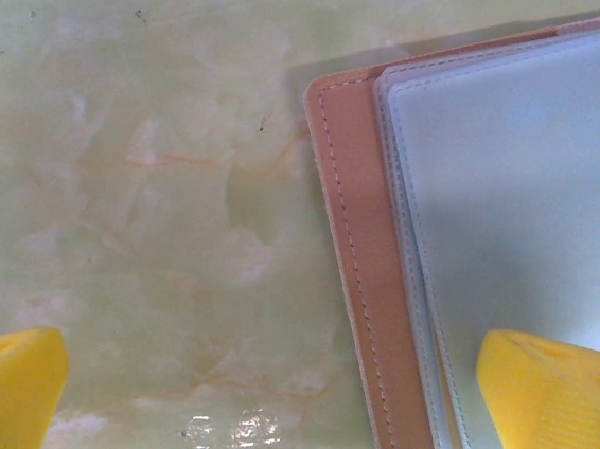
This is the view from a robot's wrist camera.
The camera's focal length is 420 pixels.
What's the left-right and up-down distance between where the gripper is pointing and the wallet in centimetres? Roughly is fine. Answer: Right: 4 centimeters, then up: 3 centimeters.
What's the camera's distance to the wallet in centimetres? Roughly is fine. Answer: Around 9 centimeters.
